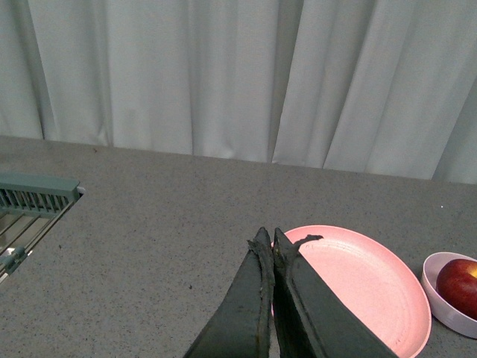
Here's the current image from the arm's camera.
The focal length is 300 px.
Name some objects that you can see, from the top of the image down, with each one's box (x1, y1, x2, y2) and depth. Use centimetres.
1. white curtain: [0, 0, 477, 183], 60.5 cm
2. green dish rack: [0, 173, 81, 283], 61.2 cm
3. pink plate: [285, 225, 432, 358], 44.4 cm
4. light pink bowl: [421, 252, 477, 339], 38.6 cm
5. red apple: [436, 259, 477, 320], 38.0 cm

